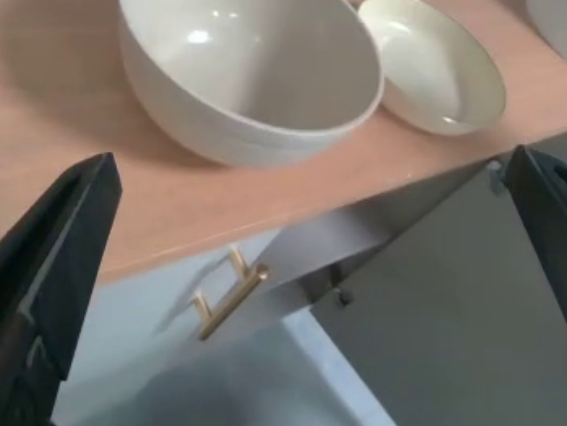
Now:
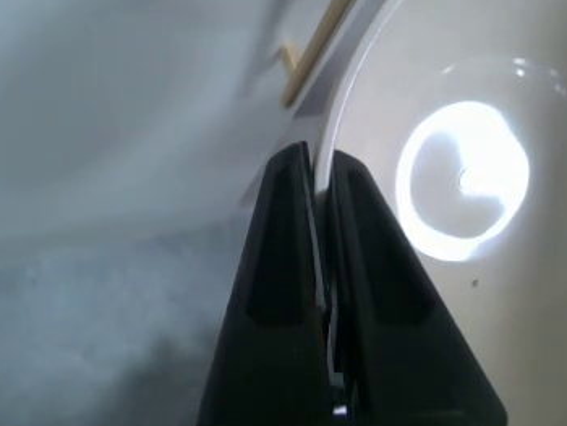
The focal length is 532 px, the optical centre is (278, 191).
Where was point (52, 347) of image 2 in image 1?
out of view
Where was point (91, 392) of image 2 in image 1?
out of view
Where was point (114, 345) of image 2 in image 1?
out of view
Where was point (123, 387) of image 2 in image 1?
out of view
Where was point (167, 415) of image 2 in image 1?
out of view
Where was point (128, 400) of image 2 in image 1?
out of view
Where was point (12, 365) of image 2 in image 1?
out of view
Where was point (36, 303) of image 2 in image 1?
out of view
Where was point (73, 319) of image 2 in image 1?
out of view
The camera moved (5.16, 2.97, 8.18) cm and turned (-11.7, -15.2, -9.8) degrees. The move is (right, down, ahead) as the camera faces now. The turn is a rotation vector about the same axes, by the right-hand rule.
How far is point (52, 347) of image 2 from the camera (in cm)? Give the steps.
Same point in image 1: out of view, so can't triangulate
Depth by eye ~ 77.8 cm
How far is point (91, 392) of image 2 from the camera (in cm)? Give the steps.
Same point in image 1: out of view, so can't triangulate
Depth by eye ~ 77.5 cm
